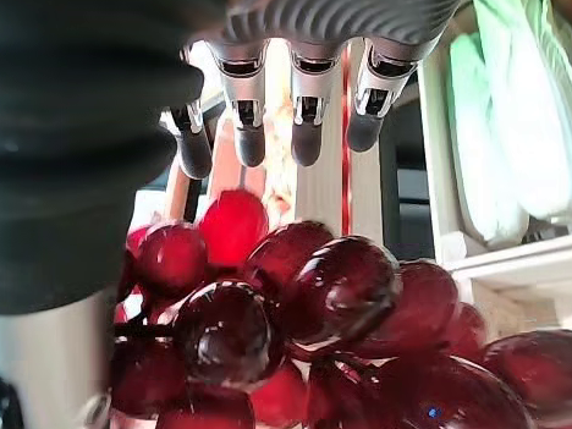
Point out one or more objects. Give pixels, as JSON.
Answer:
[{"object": "grapes", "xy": [339, 367]}]

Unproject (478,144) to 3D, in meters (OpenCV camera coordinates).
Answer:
(0.240, -0.086, 0.508)

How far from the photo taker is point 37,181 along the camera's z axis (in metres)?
0.054

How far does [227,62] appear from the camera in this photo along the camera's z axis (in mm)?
143

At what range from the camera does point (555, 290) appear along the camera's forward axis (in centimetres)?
42.8

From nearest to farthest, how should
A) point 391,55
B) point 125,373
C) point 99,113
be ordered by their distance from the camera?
point 99,113
point 125,373
point 391,55

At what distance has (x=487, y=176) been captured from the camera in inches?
19.10

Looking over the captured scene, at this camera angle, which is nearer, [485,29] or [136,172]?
[136,172]

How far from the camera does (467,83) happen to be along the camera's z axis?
0.563 meters

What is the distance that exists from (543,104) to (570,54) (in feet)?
0.237

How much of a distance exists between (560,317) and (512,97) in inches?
10.52

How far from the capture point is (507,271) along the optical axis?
393 millimetres

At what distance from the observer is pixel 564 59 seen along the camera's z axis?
0.460m

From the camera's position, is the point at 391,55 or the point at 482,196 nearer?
the point at 391,55

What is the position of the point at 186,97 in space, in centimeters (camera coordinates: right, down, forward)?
(-1.9, -2.1, 7.5)

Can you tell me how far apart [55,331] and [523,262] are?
0.419 meters

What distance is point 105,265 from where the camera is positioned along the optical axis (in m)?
0.069

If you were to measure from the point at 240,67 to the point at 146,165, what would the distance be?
0.089 meters
